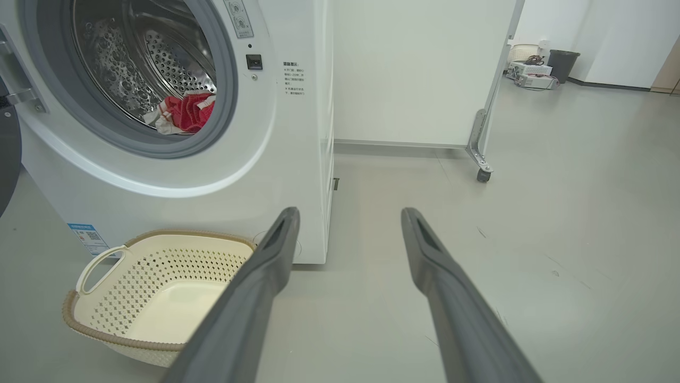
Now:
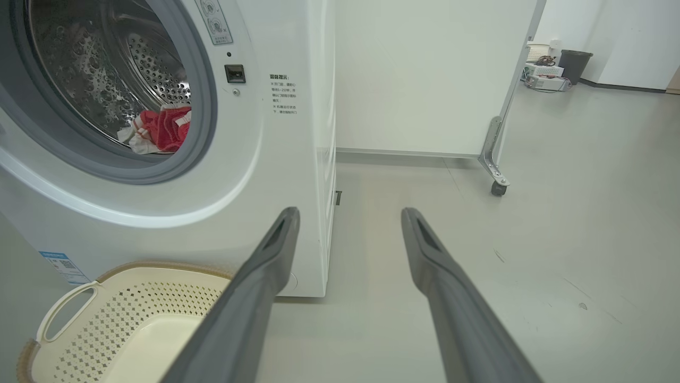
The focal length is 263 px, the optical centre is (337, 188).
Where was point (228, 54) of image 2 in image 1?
[249, 46]
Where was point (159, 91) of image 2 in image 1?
[172, 84]
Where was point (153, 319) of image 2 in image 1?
[171, 285]
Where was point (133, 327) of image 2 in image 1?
[153, 291]
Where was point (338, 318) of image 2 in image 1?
[337, 283]
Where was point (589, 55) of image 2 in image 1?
[577, 55]
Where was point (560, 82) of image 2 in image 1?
[548, 81]
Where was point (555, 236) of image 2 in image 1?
[534, 217]
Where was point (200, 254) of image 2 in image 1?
[216, 222]
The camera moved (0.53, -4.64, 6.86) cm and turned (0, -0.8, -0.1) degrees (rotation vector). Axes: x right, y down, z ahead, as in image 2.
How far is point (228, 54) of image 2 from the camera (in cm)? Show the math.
Match in image 1: (249, 46)
Lens distortion: small
Corrected for the turn = (249, 46) rotated by (0, 0.8, 0.1) degrees = (253, 46)
Disparity in x = 253 − 228 = 25 px
Pixels from centre = 253 − 337 = -84 px
Depth = (focal length × move right − pixels from centre × move ahead) / disparity = (263 × 0.53 − (-84) × 6.86) / 25 = (139.39 − (-576.24)) / 25 = 715.63 / 25 = 28.6 cm
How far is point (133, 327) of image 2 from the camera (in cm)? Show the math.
Match in image 1: (153, 291)
Lens distortion: too large to triangulate
Depth ≈ 47.3 cm
